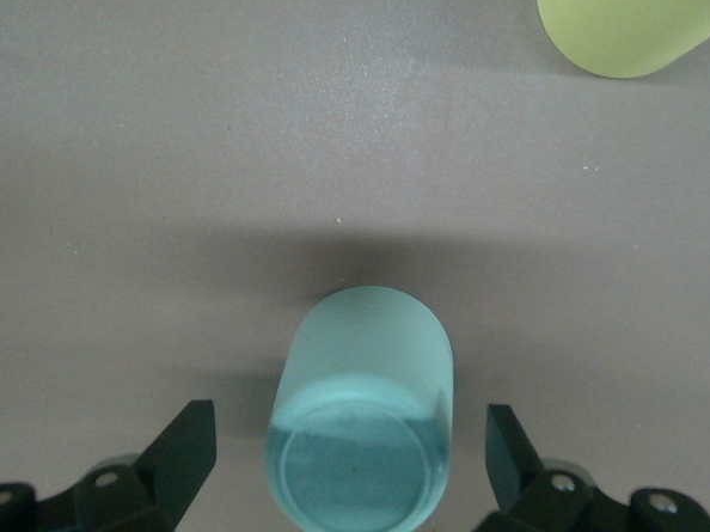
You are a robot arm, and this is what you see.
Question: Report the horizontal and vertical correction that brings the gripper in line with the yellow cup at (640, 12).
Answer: Right 0.094 m and up 0.137 m.

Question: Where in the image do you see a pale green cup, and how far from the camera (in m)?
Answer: (361, 417), 0.131 m

